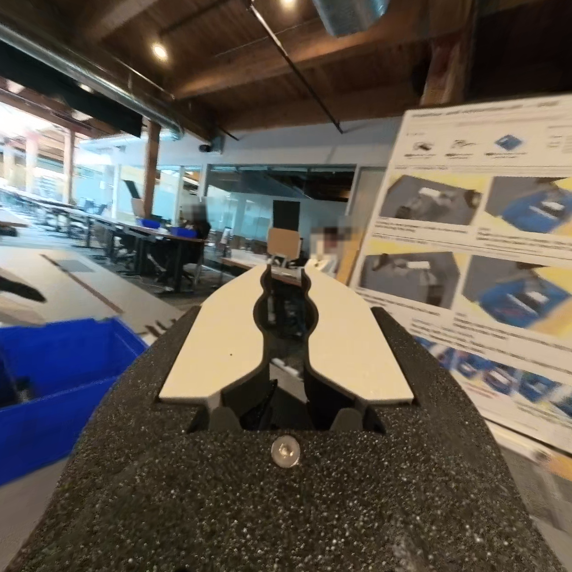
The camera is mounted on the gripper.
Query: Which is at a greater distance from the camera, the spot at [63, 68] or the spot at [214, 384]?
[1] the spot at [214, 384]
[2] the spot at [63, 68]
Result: [2] the spot at [63, 68]
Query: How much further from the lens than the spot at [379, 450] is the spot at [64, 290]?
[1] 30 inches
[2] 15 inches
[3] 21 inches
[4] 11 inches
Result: [1] 30 inches
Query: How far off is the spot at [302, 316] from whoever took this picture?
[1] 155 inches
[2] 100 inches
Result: [2] 100 inches
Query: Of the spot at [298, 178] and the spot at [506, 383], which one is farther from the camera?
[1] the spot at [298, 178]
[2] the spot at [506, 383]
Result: [1] the spot at [298, 178]
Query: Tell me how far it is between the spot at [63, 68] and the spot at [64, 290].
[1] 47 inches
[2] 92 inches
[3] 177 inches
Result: [3] 177 inches
